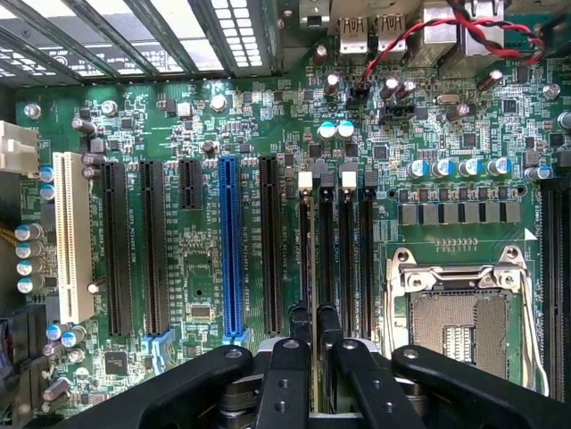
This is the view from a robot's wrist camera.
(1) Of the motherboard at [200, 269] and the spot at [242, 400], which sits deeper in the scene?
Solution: motherboard at [200, 269]
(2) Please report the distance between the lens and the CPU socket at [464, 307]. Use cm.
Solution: 18.0
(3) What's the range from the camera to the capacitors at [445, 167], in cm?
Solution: 17.3
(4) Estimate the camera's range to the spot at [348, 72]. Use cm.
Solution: 18.1
